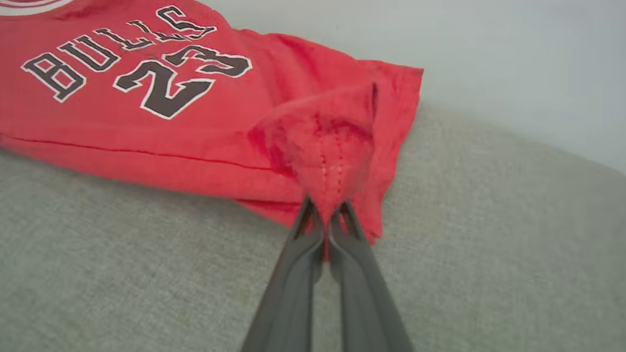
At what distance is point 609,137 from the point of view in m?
0.38

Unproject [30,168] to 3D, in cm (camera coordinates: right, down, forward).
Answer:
(-16.5, -0.4, 16.8)

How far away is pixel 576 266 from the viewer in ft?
0.57

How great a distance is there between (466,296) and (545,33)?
348mm

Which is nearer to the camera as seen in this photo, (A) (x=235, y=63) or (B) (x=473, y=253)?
(B) (x=473, y=253)

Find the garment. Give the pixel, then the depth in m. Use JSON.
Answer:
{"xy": [124, 89], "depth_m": 0.211}

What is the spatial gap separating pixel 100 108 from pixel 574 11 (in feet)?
1.53

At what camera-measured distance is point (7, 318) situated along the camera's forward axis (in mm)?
121

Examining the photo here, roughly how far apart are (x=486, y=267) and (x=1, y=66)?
372 mm

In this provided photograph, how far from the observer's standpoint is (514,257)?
172mm

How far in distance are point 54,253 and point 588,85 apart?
54.0 cm

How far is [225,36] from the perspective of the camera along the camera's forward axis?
0.28 metres

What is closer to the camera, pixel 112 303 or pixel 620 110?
pixel 112 303

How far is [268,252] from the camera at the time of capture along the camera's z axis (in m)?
0.15

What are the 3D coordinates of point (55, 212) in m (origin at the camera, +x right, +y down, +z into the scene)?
(-0.137, 0.020, 0.153)

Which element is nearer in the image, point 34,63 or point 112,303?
point 112,303

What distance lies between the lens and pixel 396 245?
0.17m

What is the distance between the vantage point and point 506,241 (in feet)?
0.58
